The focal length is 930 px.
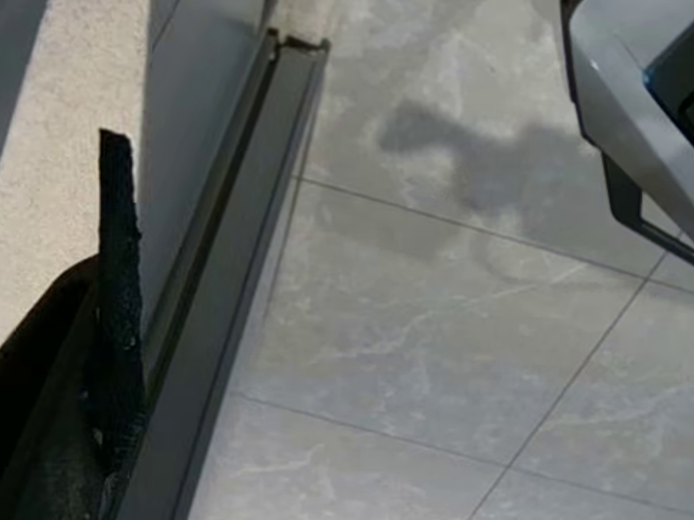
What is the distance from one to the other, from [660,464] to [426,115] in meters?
0.857

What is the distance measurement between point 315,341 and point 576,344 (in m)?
0.423

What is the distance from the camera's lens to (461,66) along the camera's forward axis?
110.8 centimetres

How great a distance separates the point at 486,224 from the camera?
1.284 metres

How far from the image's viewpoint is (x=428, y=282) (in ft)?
4.561

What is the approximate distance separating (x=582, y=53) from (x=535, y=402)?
0.872 meters

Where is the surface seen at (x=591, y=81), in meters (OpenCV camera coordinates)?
(0.218, -0.158, 0.827)

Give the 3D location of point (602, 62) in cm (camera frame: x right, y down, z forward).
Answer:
(22.3, -17.0, 80.9)

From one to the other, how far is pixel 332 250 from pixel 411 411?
411 mm

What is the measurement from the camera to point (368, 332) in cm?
150.5

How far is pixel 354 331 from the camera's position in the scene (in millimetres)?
1505

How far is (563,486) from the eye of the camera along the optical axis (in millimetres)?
1737

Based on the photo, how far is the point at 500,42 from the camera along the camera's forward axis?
1076 mm

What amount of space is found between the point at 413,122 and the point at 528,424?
0.669m

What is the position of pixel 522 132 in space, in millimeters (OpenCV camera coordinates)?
(220, -157, 1161)

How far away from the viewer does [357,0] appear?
1073mm

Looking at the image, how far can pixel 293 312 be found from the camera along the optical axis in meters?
1.502
